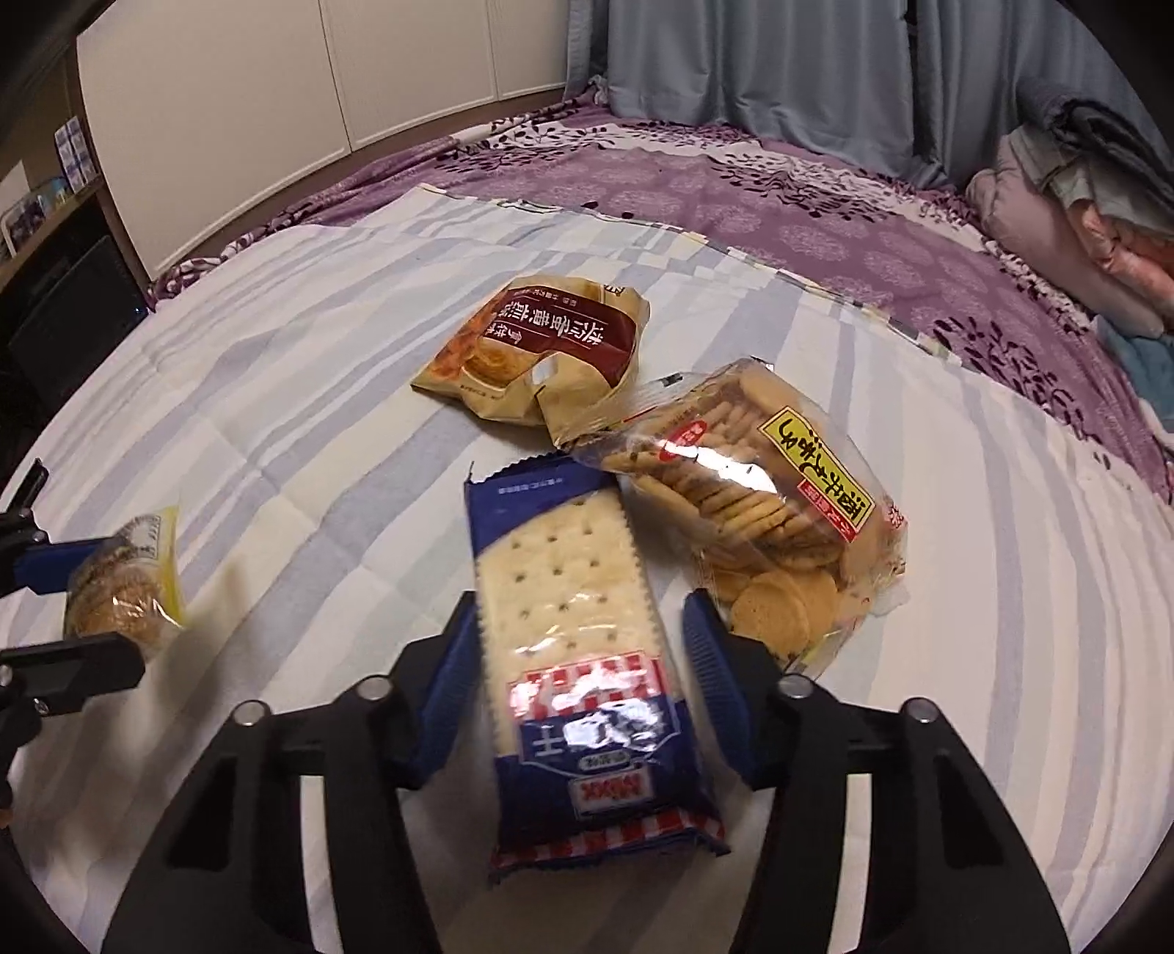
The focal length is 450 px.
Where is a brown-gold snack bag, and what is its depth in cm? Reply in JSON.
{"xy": [548, 346], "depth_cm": 16.4}
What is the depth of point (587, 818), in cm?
7.6
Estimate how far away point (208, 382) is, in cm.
21.6
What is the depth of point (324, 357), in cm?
22.1
